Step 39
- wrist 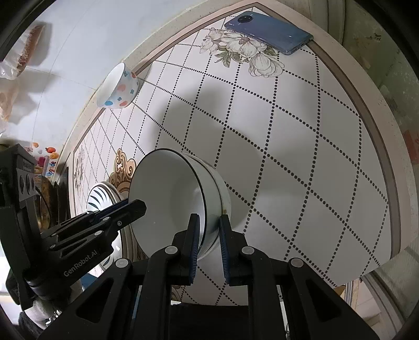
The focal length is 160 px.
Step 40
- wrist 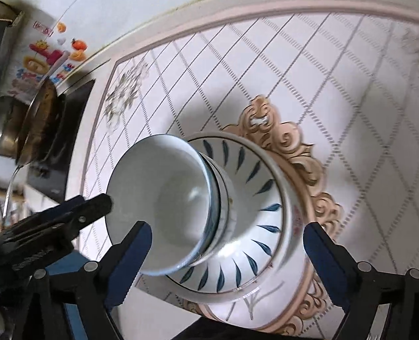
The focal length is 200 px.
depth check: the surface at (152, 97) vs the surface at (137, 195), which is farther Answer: The surface at (152, 97) is the more distant one.
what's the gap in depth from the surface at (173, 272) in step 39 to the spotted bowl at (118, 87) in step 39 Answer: Estimated 19.2cm.
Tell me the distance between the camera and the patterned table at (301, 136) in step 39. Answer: Its depth is about 16.1cm.
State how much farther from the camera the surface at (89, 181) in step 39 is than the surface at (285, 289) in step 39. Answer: The surface at (89, 181) in step 39 is farther by 34.7cm.
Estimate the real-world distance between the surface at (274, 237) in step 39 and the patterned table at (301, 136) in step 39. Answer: Around 12.1cm, point to point.
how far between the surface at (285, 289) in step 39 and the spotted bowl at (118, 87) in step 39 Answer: Close to 38.5cm.
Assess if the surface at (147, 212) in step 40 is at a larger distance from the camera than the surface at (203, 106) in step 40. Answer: No
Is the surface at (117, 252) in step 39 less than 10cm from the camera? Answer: No
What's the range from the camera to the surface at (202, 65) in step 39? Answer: Roughly 23.2cm from the viewpoint.
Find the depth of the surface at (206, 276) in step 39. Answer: It's roughly 20.1cm from the lens.
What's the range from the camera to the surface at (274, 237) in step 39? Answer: That's 16.7cm.
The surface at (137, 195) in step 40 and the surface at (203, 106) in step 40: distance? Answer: That's roughly 18.0cm.
